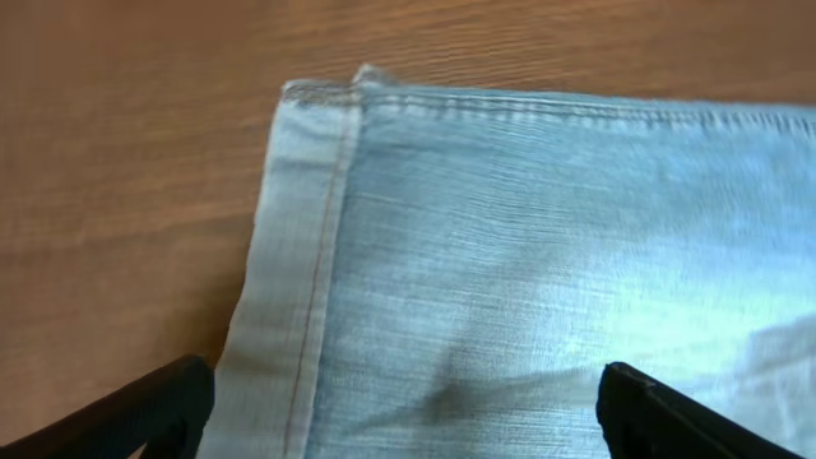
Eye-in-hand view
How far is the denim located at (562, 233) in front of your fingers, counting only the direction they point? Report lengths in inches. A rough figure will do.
Roughly 5 inches ahead of the tips.

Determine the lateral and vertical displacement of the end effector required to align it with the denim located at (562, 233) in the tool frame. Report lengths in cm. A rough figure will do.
It's 8 centimetres to the right and 2 centimetres down in the gripper's frame.

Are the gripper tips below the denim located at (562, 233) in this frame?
Yes.

